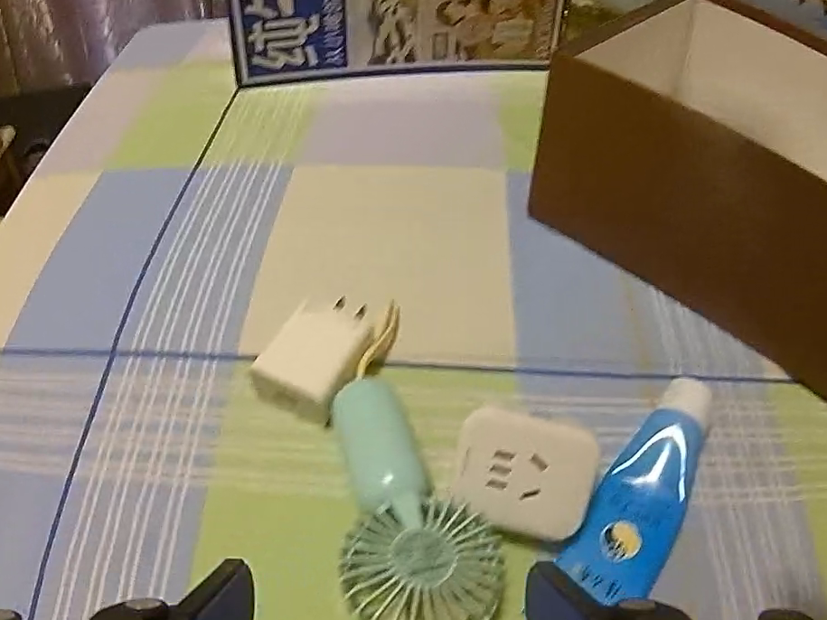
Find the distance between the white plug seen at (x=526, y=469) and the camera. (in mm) 262 mm
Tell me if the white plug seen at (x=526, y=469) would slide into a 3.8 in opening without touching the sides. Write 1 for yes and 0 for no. 1
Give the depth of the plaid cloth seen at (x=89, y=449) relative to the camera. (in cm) 30.9 cm
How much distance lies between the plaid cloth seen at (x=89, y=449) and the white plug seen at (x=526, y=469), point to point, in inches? 8.2 in
